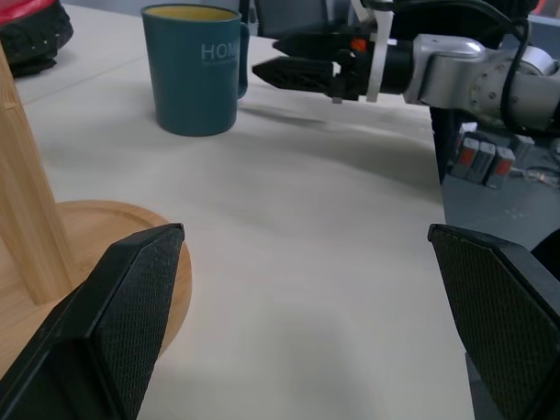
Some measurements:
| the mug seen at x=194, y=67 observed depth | 28.3 cm |
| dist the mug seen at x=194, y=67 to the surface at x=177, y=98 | 3.1 cm |
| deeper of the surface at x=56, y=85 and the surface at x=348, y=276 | the surface at x=56, y=85 |
